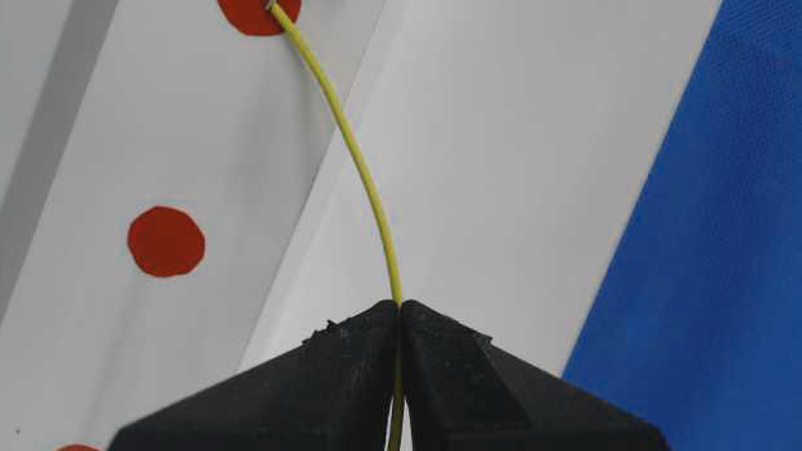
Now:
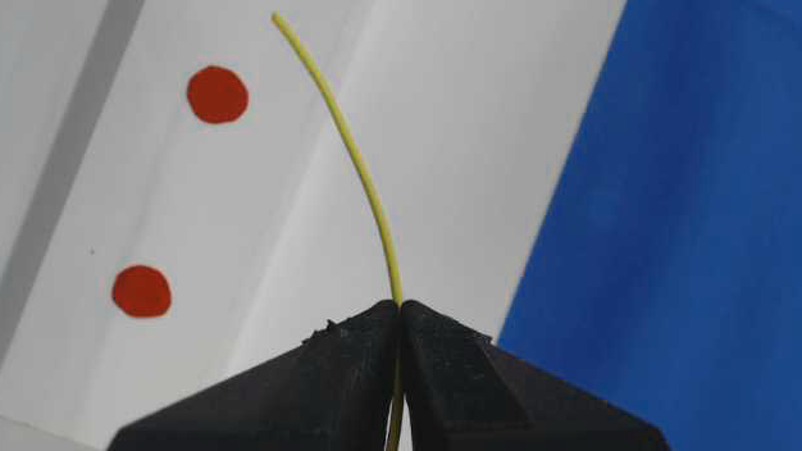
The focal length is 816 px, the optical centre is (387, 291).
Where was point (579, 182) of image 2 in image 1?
[613, 306]
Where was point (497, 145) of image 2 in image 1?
[514, 275]
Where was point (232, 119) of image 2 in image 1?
[185, 271]
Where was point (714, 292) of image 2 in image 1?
[766, 427]
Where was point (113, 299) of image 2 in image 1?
out of view
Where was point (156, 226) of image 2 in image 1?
[96, 400]
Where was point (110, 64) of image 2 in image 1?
[34, 206]
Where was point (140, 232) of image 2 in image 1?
[76, 408]
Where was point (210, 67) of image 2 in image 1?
[156, 208]
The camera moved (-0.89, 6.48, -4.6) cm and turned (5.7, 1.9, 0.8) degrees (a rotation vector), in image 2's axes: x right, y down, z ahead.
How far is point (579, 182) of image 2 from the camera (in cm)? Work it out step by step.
Match in image 1: (613, 306)
Lens distortion: small
Corrected for the turn = (613, 306) rotated by (-5.7, -1.9, -0.8) degrees = (586, 384)
Parallax in y = 384 - 182 = 202 px
Pixels from centre = 384 - 291 = 93 px
Depth = (focal length × move down - pixels from centre × move ahead) / parallax = (816 × 6.48 - 93 × (-4.6)) / 202 = (5287.68 - (-427.8)) / 202 = 5715.48 / 202 = 28.3 cm
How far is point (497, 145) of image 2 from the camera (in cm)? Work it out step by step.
Match in image 1: (514, 275)
Lens distortion: small
Corrected for the turn = (514, 275) rotated by (-5.7, -1.9, -0.8) degrees = (487, 355)
Parallax in y = 355 - 145 = 210 px
Pixels from centre = 355 - 291 = 64 px
Depth = (focal length × move down - pixels from centre × move ahead) / parallax = (816 × 6.48 - 64 × (-4.6)) / 210 = (5287.68 - (-294.4)) / 210 = 5582.08 / 210 = 26.6 cm
